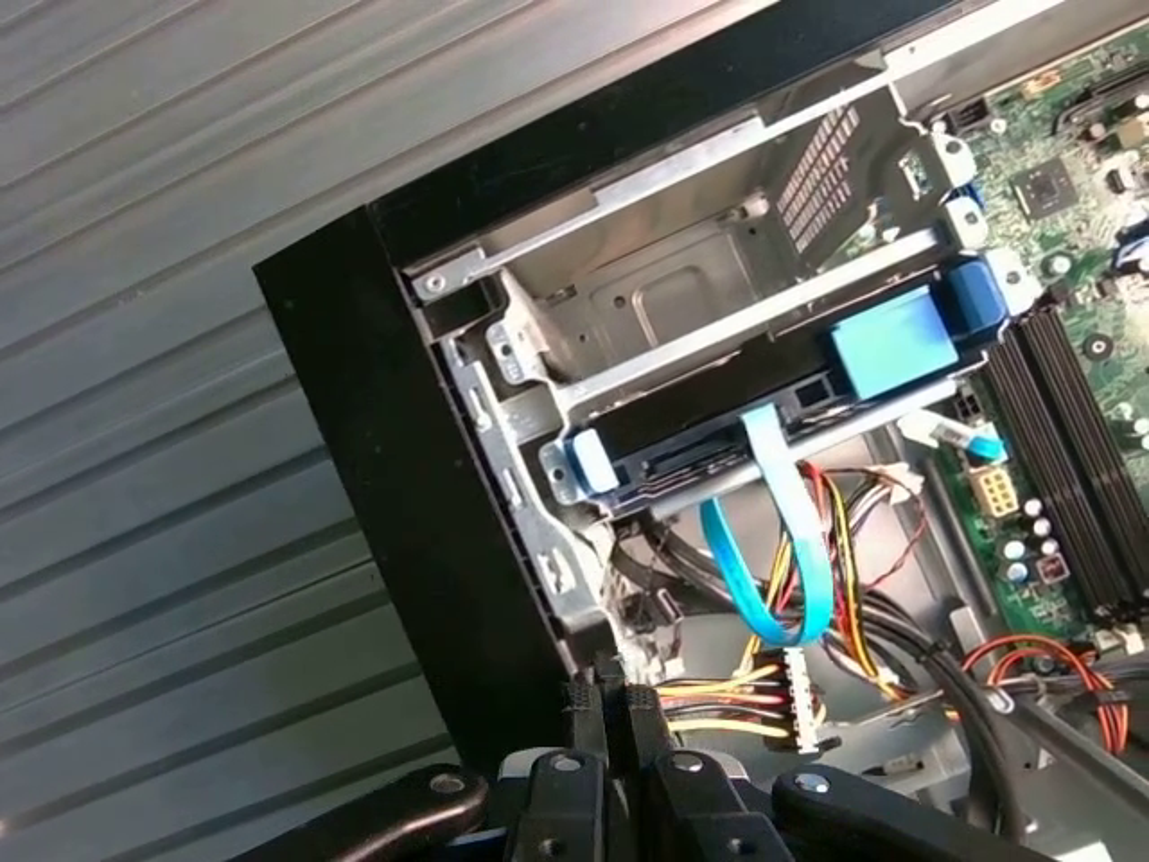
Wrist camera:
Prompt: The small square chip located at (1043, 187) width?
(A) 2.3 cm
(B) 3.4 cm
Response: A

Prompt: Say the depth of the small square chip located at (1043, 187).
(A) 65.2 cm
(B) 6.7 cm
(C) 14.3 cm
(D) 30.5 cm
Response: D

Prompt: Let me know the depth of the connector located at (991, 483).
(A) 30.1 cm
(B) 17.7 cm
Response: A

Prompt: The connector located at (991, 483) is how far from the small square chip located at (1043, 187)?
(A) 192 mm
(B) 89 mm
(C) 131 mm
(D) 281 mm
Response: C

